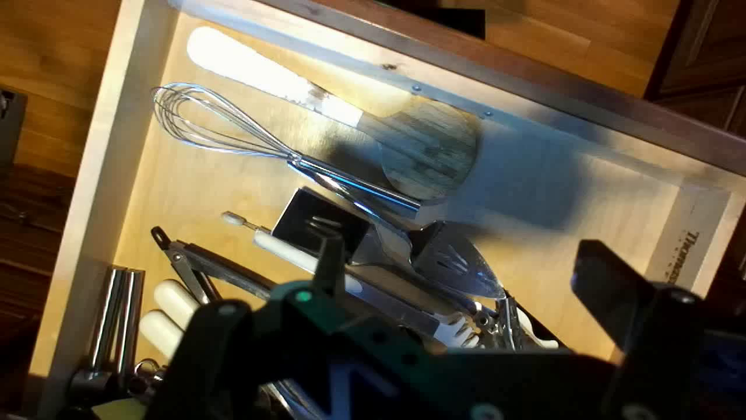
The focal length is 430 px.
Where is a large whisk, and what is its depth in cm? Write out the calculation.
Location: (177, 94)
Opposite edges: (152, 97), (416, 210)
Apparent size = √((416 - 152)² + (210 - 97)²) = 287 px
Physical size ≈ 29.2 cm
Depth = focal length × physical size / apparent size = 430 × 29.2 / 287 = 43.7 cm
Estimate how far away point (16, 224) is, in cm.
72.6
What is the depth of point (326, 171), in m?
0.437
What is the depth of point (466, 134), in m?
0.447
